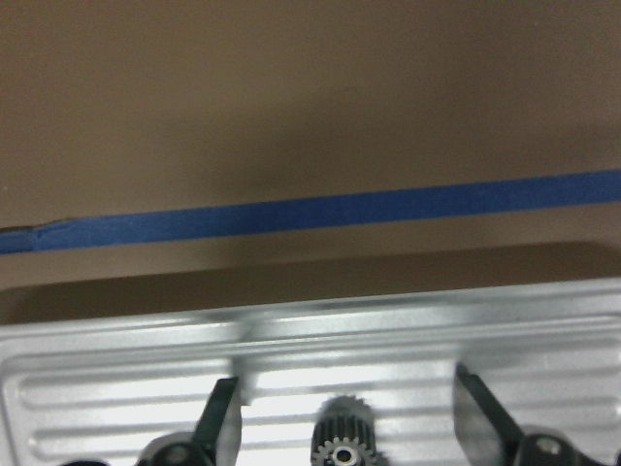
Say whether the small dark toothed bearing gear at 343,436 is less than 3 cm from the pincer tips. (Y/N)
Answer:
Y
